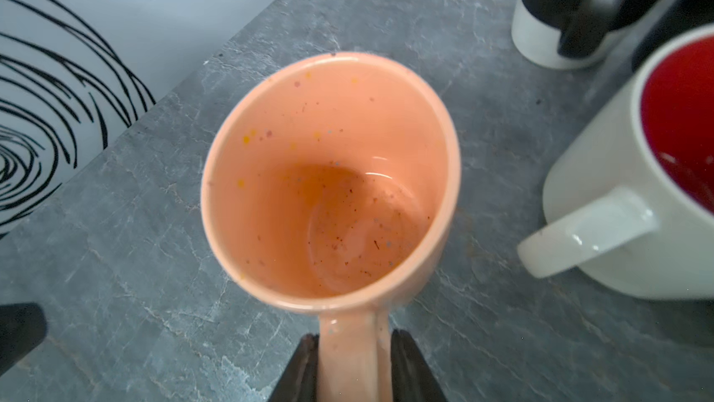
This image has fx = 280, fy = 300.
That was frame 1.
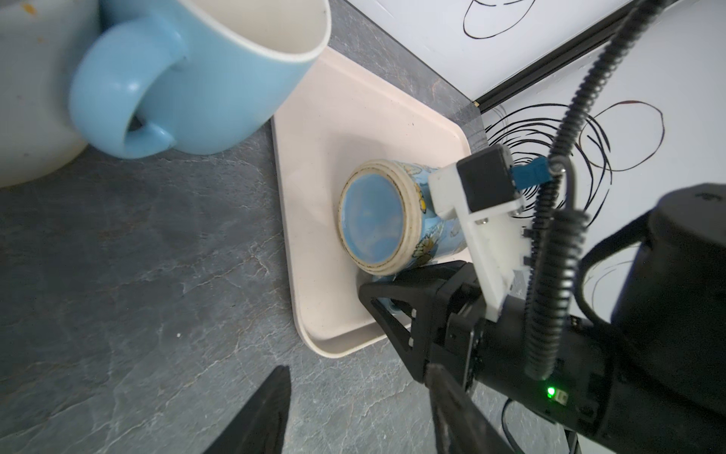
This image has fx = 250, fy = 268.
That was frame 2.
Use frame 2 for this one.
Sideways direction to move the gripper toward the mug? left
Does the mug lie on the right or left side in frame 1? right
